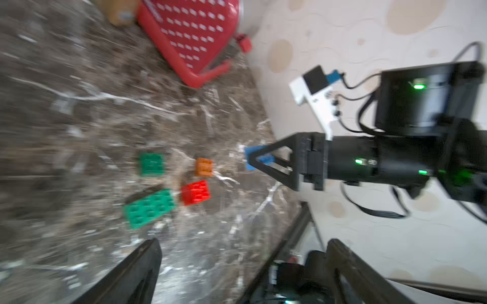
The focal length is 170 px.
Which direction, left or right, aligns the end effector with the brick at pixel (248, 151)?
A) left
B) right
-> B)
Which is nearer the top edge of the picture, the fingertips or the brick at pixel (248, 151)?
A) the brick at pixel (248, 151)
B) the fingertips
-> A)
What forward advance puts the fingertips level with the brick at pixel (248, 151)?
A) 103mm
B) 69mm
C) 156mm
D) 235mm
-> C)
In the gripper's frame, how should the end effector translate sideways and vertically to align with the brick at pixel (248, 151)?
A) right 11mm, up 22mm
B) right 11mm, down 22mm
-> B)
